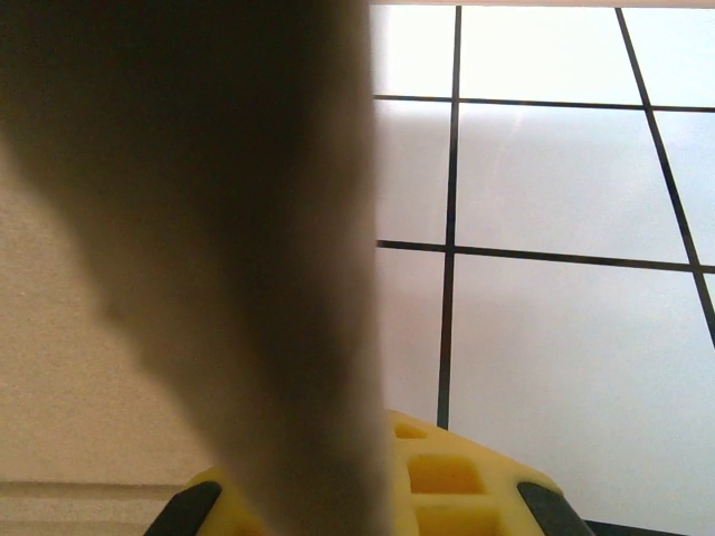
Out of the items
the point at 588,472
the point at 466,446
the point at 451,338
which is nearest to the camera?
the point at 466,446

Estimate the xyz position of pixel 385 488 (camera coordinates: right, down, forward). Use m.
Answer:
(0.004, 0.030, 0.061)

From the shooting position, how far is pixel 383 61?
0.27m

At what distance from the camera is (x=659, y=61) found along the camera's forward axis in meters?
0.25

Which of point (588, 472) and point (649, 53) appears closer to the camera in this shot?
point (588, 472)

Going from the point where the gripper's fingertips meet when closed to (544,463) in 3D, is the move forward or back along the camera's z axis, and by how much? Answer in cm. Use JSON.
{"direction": "forward", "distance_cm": 5.2}

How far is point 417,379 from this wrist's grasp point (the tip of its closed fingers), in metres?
0.07

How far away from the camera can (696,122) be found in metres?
0.22

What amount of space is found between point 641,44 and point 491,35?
8.7 centimetres

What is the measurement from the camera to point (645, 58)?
251 millimetres

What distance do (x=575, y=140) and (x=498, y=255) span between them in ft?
0.28

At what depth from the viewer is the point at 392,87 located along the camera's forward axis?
25.1cm

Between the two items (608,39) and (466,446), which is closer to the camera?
(466,446)

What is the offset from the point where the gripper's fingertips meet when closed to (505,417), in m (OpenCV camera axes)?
(0.050, 0.016, 0.061)

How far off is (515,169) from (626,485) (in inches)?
5.49

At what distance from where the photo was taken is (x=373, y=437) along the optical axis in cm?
7.7

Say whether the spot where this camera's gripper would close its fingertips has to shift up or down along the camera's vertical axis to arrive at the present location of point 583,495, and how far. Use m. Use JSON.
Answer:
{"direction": "down", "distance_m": 0.037}

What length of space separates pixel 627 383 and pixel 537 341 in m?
0.03

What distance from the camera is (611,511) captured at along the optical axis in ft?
0.45

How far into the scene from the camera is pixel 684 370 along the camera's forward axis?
0.16 meters

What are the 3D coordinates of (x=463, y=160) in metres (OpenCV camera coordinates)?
(0.053, -0.056, 0.219)

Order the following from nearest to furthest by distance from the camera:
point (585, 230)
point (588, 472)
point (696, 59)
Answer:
point (588, 472) < point (585, 230) < point (696, 59)

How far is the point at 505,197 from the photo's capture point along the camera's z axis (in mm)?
205

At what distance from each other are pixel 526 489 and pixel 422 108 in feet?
0.71

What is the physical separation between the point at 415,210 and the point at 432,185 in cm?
1.7

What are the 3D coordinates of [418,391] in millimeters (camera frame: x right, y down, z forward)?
(22, 43, 160)

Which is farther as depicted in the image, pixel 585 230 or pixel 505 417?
pixel 585 230
